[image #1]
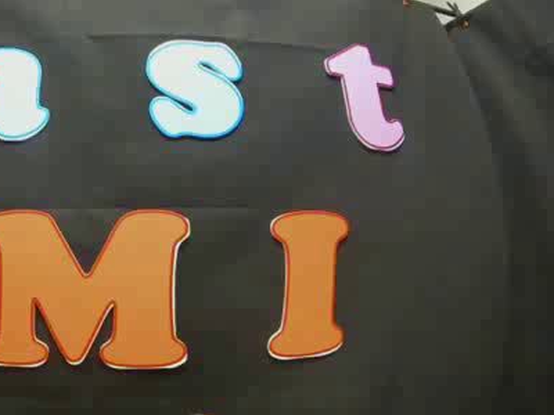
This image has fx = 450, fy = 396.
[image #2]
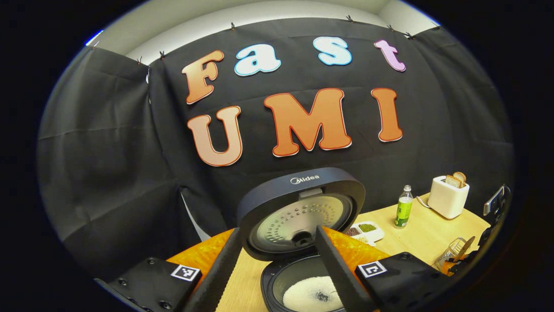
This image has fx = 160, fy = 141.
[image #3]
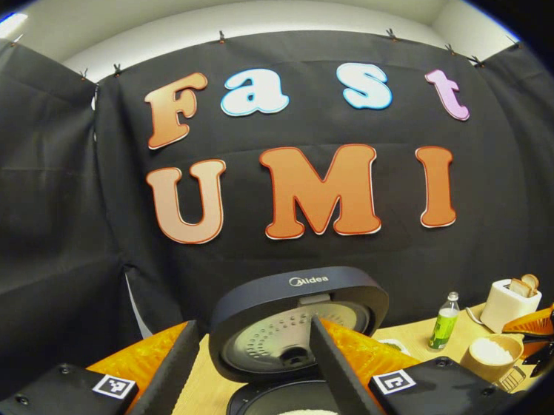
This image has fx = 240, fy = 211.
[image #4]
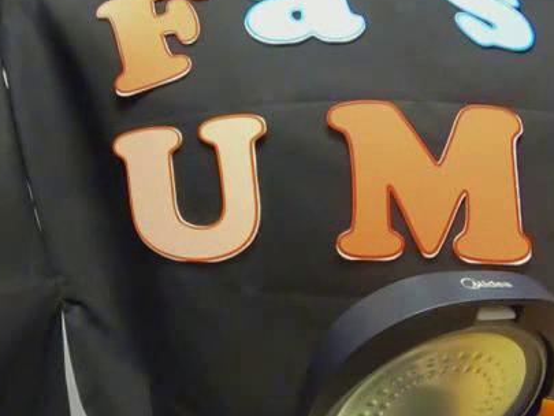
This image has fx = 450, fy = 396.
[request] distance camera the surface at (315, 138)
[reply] approx. 0.818 m
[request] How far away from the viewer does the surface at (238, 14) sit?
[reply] approx. 0.880 m
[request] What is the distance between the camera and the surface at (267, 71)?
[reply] approx. 0.855 m
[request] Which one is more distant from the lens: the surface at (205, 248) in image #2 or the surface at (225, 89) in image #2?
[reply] the surface at (225, 89) in image #2
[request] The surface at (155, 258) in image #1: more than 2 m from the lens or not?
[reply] no
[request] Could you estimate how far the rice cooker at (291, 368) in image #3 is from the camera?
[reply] approx. 0.265 m
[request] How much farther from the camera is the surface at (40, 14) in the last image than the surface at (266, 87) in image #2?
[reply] 0.293 m
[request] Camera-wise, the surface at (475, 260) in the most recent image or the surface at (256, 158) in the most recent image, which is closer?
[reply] the surface at (475, 260) in the most recent image
